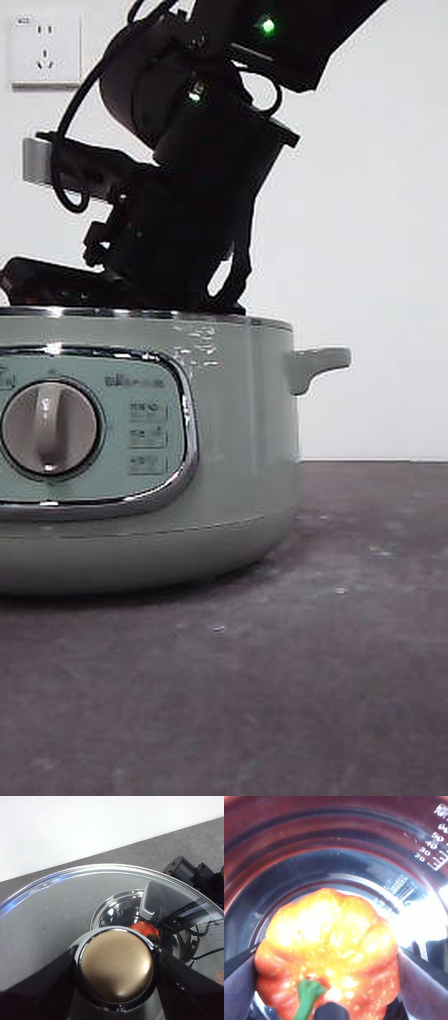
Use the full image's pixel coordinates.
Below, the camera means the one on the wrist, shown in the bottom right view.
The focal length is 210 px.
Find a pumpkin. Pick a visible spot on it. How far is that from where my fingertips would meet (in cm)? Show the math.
Where the fingertips would meet: pixel (327, 948), depth ≈ 13.4 cm
Pumpkin: pixel (326, 957), depth ≈ 9.1 cm
Forward = object depth - fingertip depth = 9.1 - 13.4 = -4.3 cm
Right of the fingertips ≈ 0.0 cm
Down from the fingertips ≈ -0.4 cm
Distance = √(forward² + right² + down²) = √((-4.3)² + 0.0² + (-0.4)²) = 4.3 cm
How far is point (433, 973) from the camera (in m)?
0.094
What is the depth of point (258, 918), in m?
0.180
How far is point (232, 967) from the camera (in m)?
0.095
